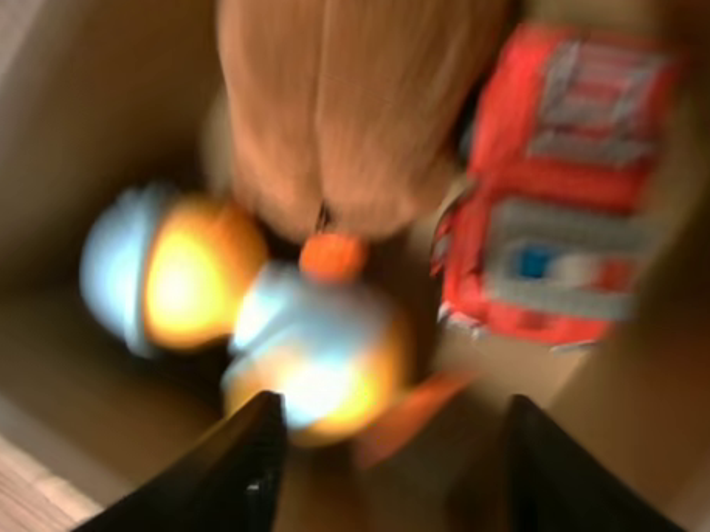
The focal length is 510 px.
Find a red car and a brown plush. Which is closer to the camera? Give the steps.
Red car: pixel (538, 244), depth ≈ 14.1 cm
Brown plush: pixel (358, 50), depth ≈ 11.7 cm
Comparison: 11.7 < 14.1
Closer: brown plush
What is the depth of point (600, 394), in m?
0.179
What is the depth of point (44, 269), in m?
0.161
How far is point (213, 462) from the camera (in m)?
0.070
